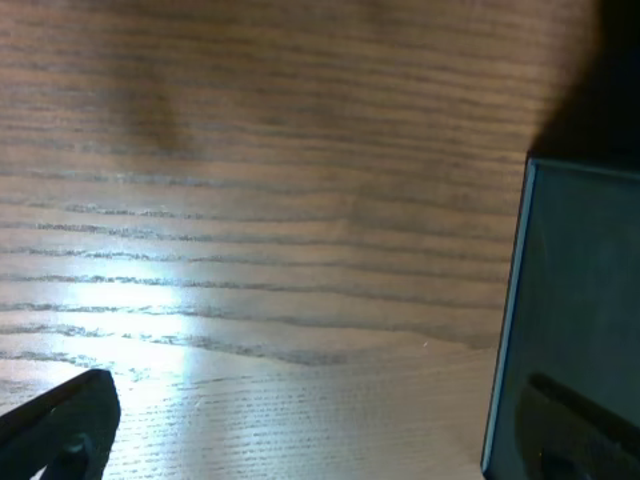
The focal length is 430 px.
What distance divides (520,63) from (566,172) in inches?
1.95

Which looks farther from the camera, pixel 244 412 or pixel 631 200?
pixel 244 412

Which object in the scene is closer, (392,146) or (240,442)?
(392,146)

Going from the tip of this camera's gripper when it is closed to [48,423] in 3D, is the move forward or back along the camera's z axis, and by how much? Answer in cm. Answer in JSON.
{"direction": "back", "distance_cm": 2.3}

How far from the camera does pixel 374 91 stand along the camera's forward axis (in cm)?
17.0

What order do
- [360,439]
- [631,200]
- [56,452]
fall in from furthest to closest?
[360,439] > [631,200] > [56,452]

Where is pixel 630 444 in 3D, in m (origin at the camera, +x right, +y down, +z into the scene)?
(0.046, 0.030, 0.064)

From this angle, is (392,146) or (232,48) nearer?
(232,48)

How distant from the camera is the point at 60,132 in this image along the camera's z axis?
0.147 meters

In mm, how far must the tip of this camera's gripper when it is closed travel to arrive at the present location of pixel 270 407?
118

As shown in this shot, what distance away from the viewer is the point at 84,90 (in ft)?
0.477

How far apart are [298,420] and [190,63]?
0.537 feet

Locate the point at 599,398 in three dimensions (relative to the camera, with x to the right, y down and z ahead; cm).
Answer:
(11.0, 6.3, 17.1)

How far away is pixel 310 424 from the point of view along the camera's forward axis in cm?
21.1

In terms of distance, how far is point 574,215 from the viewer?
0.578 feet

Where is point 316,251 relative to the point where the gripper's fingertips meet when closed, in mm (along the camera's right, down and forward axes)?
(1, -29, 89)

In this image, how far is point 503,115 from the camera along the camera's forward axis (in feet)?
0.613

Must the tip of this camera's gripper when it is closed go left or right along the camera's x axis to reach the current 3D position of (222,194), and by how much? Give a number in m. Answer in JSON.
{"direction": "left", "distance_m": 0.035}

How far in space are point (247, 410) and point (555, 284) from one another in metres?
0.149

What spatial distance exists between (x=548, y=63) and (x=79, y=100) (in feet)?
0.611

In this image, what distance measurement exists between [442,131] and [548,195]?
0.055 meters

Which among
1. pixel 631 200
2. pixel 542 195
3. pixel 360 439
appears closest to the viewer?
pixel 631 200

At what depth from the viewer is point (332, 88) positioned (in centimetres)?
16.6

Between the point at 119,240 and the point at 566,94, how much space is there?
19.8 centimetres

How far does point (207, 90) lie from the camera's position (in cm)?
15.5

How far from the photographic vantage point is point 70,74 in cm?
14.3

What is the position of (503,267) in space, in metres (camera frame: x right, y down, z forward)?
(0.089, 0.013, 0.211)
